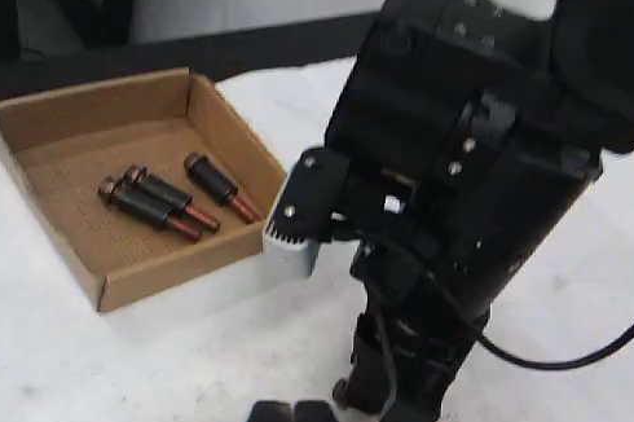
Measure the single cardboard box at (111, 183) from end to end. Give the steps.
Actual size ≈ 16.7 cm
Endpoints: (35, 214), (251, 128)
Size in the image = √((251 - 35)² + (214 - 128)²) = 232 px
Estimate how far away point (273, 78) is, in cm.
58.6
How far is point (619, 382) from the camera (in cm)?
48.1
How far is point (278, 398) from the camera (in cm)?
39.0
